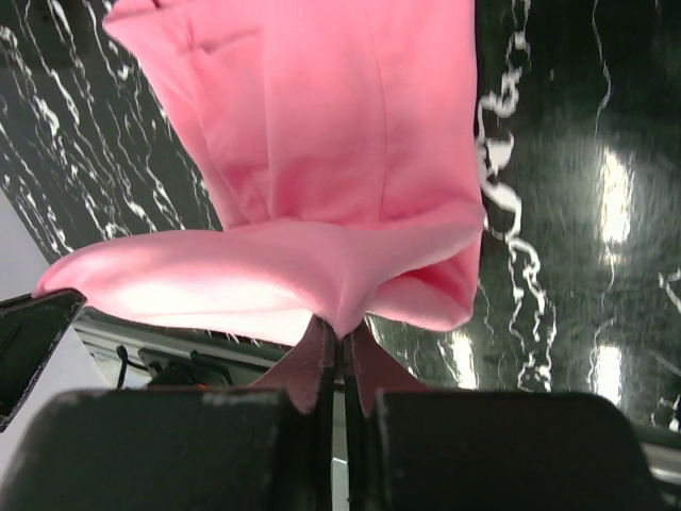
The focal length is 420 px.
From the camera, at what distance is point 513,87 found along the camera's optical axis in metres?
0.22

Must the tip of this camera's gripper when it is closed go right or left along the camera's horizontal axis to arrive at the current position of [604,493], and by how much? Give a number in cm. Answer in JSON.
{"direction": "right", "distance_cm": 2.0}

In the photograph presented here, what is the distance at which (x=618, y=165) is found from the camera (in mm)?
218

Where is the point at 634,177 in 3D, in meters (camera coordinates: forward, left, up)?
(0.217, -0.153, 0.044)

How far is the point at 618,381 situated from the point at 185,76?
1.239ft

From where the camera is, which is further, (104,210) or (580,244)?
(104,210)

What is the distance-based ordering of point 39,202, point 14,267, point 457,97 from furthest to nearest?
point 14,267, point 39,202, point 457,97

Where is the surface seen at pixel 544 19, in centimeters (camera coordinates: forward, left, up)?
(20.2, -9.8, 11.8)

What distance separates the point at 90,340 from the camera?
29.36 inches

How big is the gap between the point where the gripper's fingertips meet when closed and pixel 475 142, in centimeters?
15.5

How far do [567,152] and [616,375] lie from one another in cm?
15.9

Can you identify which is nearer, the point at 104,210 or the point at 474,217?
the point at 474,217

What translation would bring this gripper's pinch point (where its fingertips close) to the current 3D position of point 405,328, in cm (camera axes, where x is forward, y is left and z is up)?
(20.3, -5.3, -3.8)

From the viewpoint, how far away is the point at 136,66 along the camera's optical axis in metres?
0.35

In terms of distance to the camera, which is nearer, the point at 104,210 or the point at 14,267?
the point at 104,210

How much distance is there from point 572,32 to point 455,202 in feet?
0.34

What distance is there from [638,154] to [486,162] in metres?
0.08

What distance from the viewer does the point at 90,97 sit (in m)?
0.40

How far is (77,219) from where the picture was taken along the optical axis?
547 millimetres

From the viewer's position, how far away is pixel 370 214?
0.947 ft

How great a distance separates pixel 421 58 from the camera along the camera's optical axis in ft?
0.76

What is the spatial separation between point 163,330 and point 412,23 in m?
0.53

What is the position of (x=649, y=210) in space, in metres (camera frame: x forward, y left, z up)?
(0.221, -0.164, 0.027)

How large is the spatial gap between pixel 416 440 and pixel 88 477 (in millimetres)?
24

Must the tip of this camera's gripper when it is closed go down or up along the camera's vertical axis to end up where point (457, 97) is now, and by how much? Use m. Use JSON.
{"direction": "up", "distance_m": 0.111}

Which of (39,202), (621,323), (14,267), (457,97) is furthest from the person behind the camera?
(14,267)

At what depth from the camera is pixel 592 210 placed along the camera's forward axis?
0.23 metres
